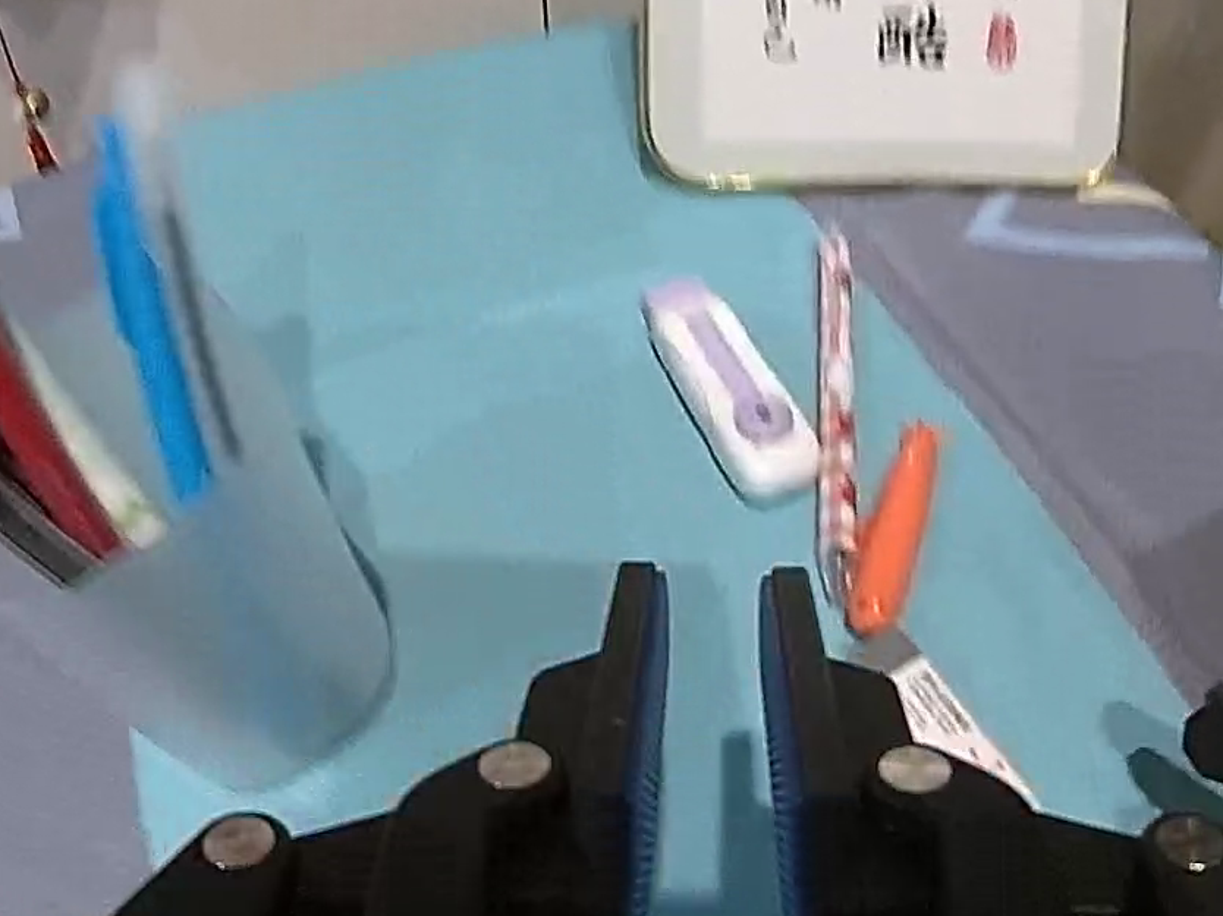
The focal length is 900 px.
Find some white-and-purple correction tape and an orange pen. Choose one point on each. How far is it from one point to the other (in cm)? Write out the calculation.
White-and-purple correction tape: pixel (728, 386), depth ≈ 24.7 cm
Orange pen: pixel (899, 525), depth ≈ 22.3 cm
Difference across the image ≈ 5.6 cm
Depth difference = 24.7 − 22.3 = 2.4 cm
Total distance = √(difference across the image² + depth difference²) = √(5.6² + 2.4²) = 6.1 cm
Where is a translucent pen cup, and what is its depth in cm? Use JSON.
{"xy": [239, 638], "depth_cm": 14.2}
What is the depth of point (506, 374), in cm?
26.6
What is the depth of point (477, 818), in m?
0.069
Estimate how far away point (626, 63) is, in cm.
39.5
